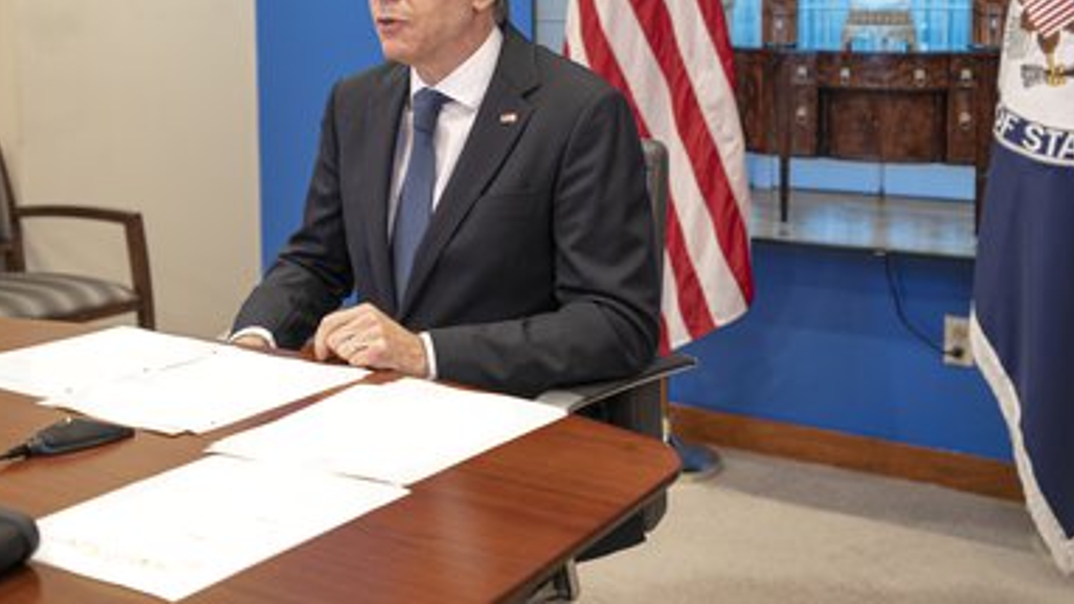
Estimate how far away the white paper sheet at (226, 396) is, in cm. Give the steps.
Edges: (48, 404), (364, 372)
Actual span ≈ 35.6 cm
Span in pixels = √((364 − 48)² + (404 − 372)²) = 318 px
Focal length ≈ 1310 px
Depth = focal length × actual span ÷ span in pixels = 1310 × 35.6 ÷ 318 = 146.7 cm
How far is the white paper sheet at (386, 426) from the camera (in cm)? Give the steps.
Edges: (209, 450), (565, 412)
Actual span ≈ 36.1 cm
Span in pixels = √((565 − 209)² + (450 − 412)²) = 358 px
Depth = focal length × actual span ÷ span in pixels = 1310 × 36.1 ÷ 358 = 132.1 cm
